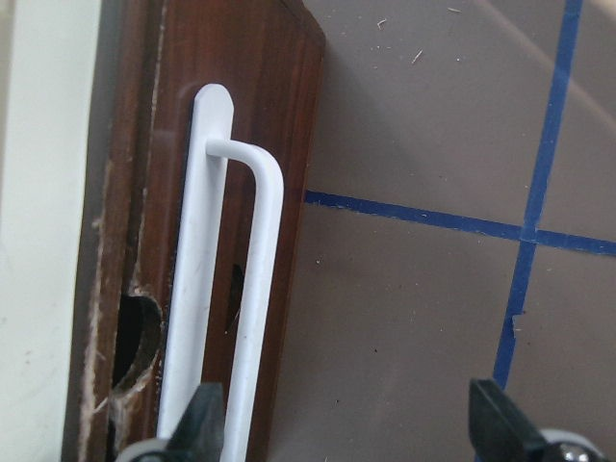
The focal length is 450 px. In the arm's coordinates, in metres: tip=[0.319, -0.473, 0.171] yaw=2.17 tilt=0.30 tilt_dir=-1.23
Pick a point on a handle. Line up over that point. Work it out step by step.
Handle: at (210, 148)
Spot straight below the gripper: (396, 306)
Offset right in the image ≈ -0.058 m
Offset up in the image ≈ 0.093 m
Image right, in the arm's axes = (cos(yaw), sin(yaw)) = (cos(2.17), sin(2.17)) = (-0.564, 0.826)
Image up, in the arm's axes = (-sin(yaw), cos(yaw)) = (-0.826, -0.564)
Move = offset right × image right + offset up × image up = -0.058 × (-0.564, 0.826) + 0.093 × (-0.826, -0.564) = (-0.044, -0.100) m
Goal = tip + move = (0.319, -0.473) + (-0.044, -0.100) = (0.275, -0.573) m
Length of the move = √((-0.044)² + (-0.100)²) = 0.109 m
Lined up before moving (within 0.02 m)? 0.109 ≥ 0.02, so no
